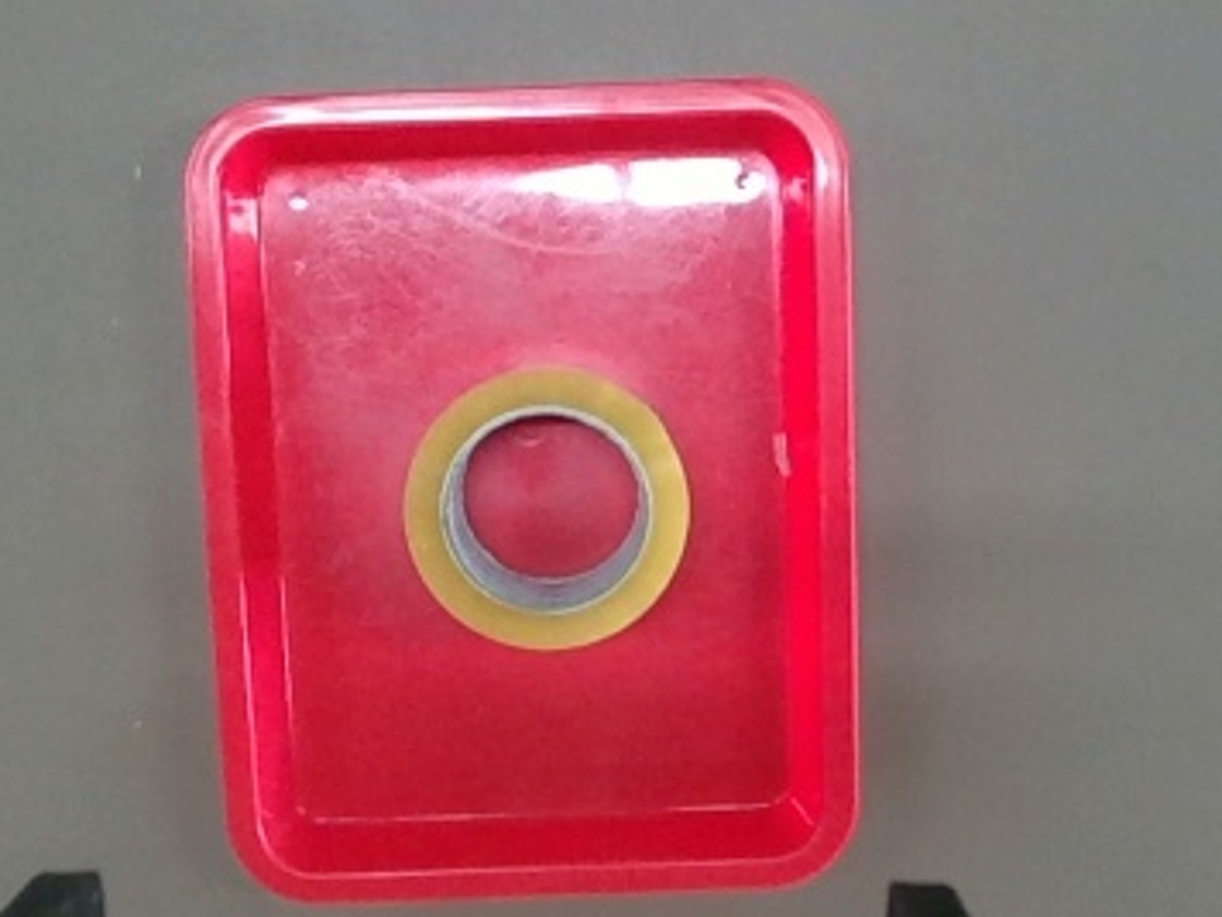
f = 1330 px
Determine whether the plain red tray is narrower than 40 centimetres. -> Yes
